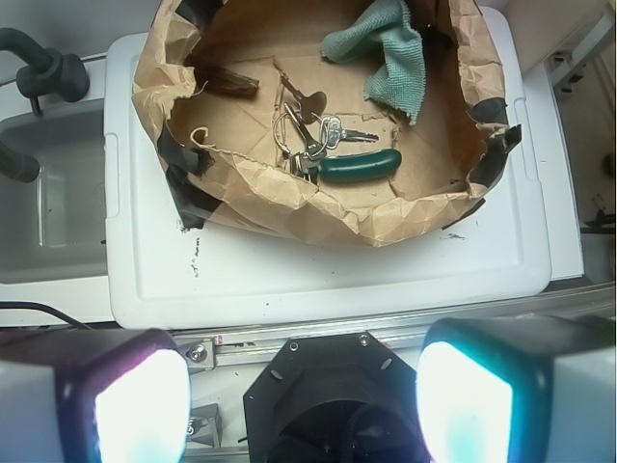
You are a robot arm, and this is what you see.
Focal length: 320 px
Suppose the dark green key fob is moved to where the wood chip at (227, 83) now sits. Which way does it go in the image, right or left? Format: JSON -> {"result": "left"}
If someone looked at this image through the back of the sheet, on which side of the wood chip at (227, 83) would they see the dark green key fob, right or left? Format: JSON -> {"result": "left"}
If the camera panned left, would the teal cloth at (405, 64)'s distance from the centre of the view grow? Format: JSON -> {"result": "yes"}
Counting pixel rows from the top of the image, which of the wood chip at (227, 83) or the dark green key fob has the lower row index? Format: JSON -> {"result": "the wood chip"}
